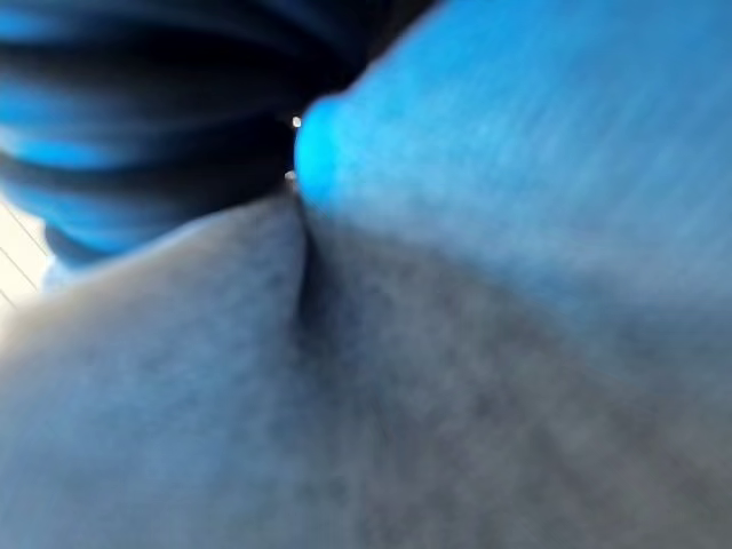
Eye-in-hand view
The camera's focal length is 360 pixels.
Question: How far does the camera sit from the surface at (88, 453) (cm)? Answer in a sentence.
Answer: The surface at (88, 453) is at a depth of 3.9 centimeters.

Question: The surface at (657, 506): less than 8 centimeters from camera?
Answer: Yes

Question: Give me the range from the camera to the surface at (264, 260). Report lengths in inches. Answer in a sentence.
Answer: The camera sees the surface at (264, 260) at a depth of 2.5 inches.

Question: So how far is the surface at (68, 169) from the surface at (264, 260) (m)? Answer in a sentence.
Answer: From the surface at (68, 169) to the surface at (264, 260) it is 0.040 meters.

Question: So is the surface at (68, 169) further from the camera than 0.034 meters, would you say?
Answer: Yes

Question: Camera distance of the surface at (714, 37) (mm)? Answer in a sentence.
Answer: From the viewpoint of this photo, the surface at (714, 37) is 33 millimeters away.

